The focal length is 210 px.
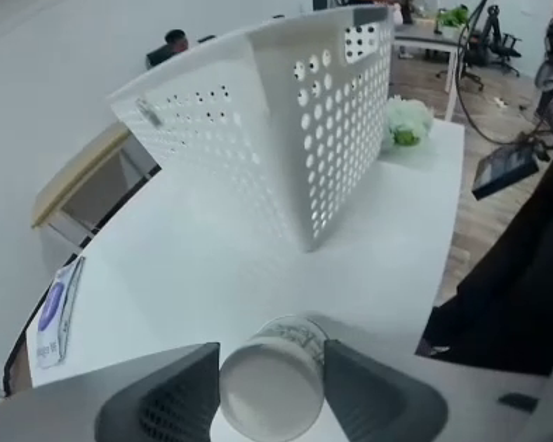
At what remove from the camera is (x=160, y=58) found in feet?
5.714

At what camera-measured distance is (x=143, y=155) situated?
6.843 ft

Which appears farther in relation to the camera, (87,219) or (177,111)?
(87,219)

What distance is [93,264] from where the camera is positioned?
33.9 cm

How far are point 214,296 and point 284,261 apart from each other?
0.094 meters

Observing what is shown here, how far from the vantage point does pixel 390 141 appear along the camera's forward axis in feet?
0.999

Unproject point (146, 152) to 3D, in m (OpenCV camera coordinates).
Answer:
(-1.438, -0.797, 2.108)

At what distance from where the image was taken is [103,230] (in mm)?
402

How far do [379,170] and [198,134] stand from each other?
0.253 metres

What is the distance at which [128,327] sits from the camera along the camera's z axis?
232 mm

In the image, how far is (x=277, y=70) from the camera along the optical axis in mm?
94

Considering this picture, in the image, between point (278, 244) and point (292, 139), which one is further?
point (278, 244)

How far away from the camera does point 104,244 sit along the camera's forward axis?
1.207ft

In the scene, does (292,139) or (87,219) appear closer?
(292,139)

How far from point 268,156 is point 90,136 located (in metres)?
2.452

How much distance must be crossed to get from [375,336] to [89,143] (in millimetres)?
2465

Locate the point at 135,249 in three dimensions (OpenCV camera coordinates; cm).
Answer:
(-25.1, 4.6, 33.1)
